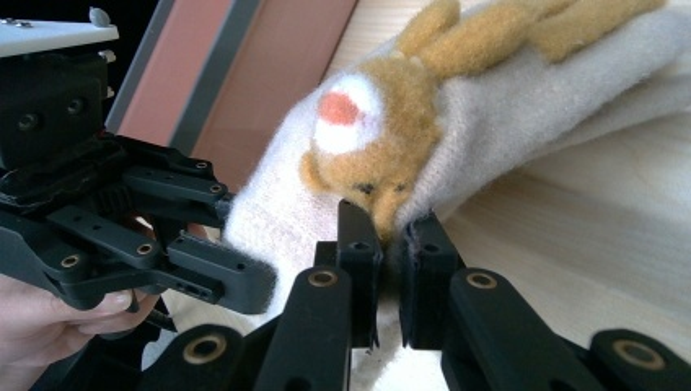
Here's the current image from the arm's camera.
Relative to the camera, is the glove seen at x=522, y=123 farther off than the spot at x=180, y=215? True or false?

false

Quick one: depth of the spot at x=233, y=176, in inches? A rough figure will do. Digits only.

10

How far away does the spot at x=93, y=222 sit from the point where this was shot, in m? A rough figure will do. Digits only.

0.14

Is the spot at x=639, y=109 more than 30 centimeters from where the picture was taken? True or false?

false

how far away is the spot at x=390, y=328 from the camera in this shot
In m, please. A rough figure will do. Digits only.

0.09

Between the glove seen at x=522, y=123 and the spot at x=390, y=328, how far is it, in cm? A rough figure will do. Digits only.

6

